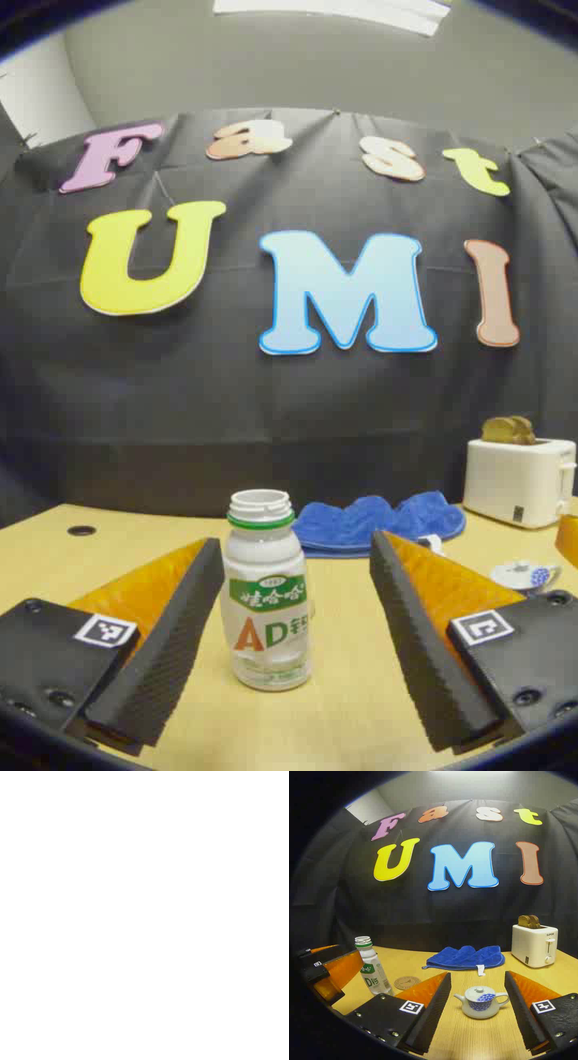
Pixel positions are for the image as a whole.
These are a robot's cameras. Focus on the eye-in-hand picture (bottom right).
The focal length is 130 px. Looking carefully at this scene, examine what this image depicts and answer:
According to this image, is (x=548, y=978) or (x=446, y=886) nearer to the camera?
(x=548, y=978)

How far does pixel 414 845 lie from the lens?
701mm

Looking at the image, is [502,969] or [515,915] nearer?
[502,969]

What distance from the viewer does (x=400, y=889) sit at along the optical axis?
0.735m

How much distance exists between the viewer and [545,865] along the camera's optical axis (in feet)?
1.433

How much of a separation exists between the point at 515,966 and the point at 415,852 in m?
0.843

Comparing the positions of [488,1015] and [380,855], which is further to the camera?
[380,855]

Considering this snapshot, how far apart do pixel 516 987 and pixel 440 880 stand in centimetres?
62.4

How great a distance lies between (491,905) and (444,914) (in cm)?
23.8

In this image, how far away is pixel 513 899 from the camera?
51.9 centimetres

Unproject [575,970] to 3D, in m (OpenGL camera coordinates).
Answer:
(0.436, -0.215, -0.182)

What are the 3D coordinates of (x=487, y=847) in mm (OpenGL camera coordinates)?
(250, 412, -543)

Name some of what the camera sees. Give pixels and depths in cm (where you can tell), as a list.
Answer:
- white toaster [534,945]: 30.9 cm
- small teapot [481,1001]
- crumpled blue cloth [465,957]
- round coaster [407,983]

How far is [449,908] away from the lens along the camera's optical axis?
63.3cm

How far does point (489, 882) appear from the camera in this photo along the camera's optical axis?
1.805 feet

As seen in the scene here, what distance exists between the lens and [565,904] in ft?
1.332

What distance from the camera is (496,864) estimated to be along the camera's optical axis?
537 millimetres

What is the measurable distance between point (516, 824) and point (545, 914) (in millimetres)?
645
